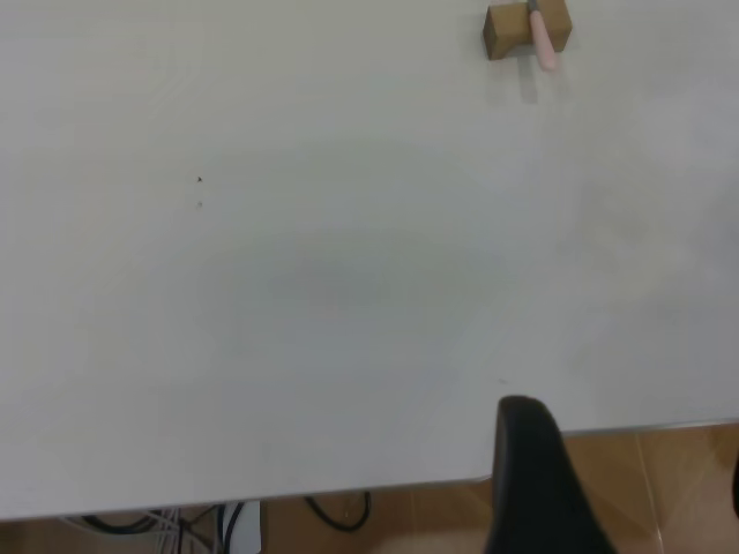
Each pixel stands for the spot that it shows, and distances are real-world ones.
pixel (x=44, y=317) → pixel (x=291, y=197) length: 7 inches
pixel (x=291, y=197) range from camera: 21 inches
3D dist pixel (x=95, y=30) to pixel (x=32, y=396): 12 inches
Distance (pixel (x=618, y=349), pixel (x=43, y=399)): 15 inches
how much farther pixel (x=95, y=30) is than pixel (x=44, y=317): 4 inches
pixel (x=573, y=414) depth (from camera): 18 inches
